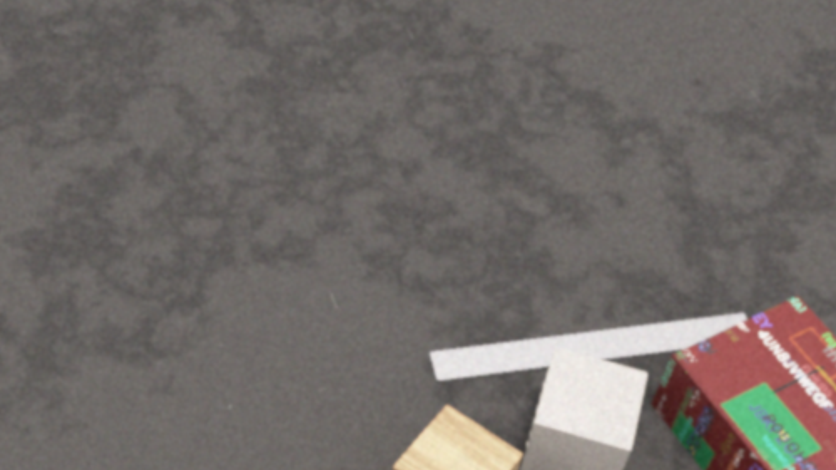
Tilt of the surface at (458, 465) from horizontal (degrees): 0
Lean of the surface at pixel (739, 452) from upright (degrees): 1
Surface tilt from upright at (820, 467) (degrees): 90
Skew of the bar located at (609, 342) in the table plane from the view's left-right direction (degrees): 12
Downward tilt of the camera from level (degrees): 49
